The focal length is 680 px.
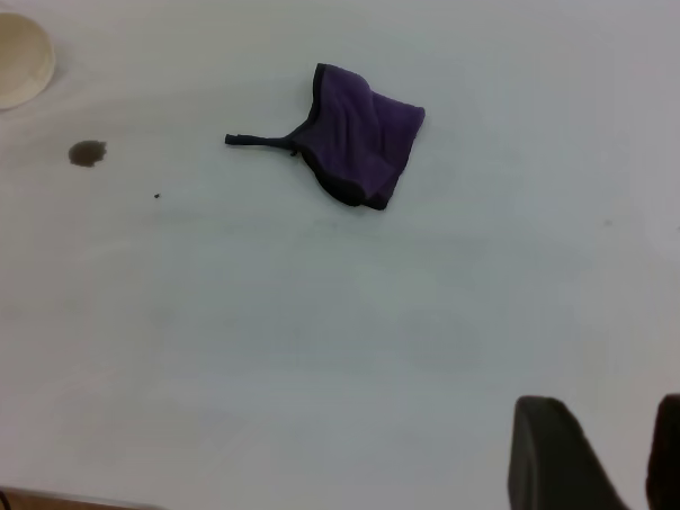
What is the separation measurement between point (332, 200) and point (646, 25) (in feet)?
1.260

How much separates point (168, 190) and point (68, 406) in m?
0.198

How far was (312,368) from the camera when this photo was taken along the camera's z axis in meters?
0.505

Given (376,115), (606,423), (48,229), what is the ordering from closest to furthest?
(606,423)
(48,229)
(376,115)

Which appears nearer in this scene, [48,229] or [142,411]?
[142,411]

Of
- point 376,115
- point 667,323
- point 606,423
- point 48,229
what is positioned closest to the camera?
point 606,423

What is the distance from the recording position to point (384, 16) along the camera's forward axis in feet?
2.330

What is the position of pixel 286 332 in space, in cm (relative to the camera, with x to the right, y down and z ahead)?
(-4.1, 5.9, 52.1)

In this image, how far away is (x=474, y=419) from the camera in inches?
19.10

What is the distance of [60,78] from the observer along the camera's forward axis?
66.4 cm

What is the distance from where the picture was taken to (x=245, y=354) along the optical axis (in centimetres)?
51.1

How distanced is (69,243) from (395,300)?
27.1 cm

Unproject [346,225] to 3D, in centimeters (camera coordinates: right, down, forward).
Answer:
(0.5, -2.5, 57.3)

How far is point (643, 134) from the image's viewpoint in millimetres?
625

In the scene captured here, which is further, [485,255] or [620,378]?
[485,255]

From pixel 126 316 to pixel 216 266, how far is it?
0.259ft

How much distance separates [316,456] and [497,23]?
0.475 meters

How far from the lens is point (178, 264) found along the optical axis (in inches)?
21.79

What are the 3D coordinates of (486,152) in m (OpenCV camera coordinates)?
(0.131, -0.092, 0.614)

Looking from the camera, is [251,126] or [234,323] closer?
[234,323]

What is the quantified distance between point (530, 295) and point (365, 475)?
0.191 meters

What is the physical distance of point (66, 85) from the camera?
0.658 metres

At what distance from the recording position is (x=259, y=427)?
48.2cm
